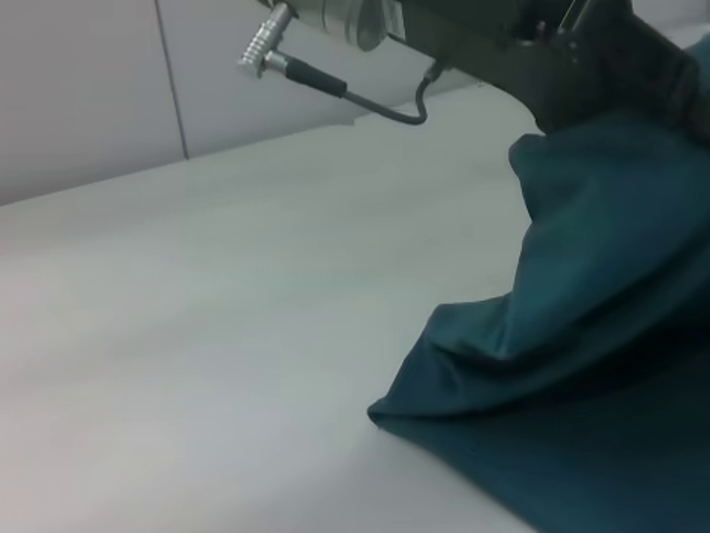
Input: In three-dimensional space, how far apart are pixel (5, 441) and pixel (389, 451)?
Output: 205 mm.
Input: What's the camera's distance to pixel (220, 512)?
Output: 417 mm.
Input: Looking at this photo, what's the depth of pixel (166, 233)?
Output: 758 mm.
